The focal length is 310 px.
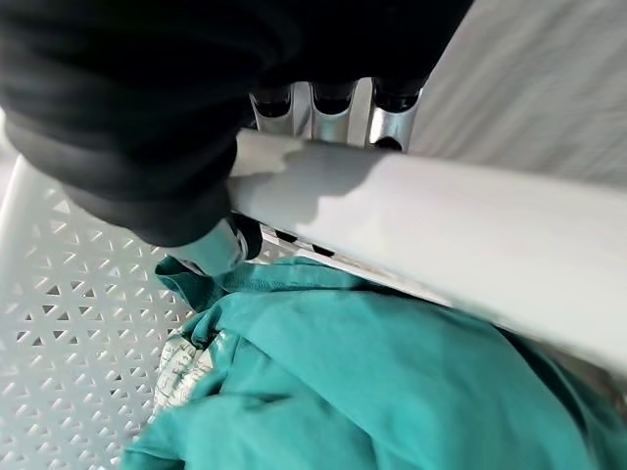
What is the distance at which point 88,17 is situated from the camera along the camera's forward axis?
0.116 ft

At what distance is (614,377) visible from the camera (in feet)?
0.30

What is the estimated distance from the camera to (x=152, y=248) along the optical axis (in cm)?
19.1

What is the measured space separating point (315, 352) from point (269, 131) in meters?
0.09

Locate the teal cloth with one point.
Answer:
(372,382)

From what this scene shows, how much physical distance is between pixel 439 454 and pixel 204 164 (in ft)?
0.32

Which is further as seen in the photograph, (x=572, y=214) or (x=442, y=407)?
(x=442, y=407)

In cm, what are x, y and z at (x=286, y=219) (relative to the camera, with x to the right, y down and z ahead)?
(-0.3, -0.9, 8.9)

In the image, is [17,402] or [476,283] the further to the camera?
[17,402]

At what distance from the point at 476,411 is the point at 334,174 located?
78 mm

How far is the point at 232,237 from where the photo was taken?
0.316ft

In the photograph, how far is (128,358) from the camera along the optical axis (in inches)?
8.02

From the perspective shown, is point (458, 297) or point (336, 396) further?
point (336, 396)

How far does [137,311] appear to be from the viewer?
0.649ft

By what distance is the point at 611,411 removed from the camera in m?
0.09

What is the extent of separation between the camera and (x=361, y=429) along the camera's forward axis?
0.10 m

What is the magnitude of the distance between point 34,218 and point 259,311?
0.11 metres

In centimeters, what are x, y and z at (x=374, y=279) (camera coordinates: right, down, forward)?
(2.8, 1.1, 11.2)
